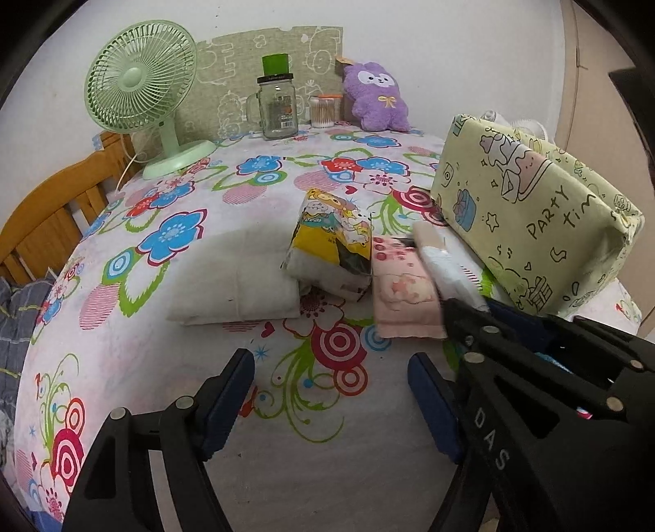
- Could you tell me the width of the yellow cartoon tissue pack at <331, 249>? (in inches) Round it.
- I'd say 2 inches.
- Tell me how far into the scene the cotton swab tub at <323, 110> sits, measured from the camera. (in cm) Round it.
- Roughly 47 centimeters.
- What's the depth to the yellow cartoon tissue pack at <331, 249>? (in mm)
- Roughly 134 millimeters.
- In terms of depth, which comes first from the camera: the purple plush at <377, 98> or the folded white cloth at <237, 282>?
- The folded white cloth, by the look of it.
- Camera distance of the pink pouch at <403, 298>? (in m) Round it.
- 0.14 meters from the camera.
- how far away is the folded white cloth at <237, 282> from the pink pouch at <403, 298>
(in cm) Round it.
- That's roughly 10 centimeters.
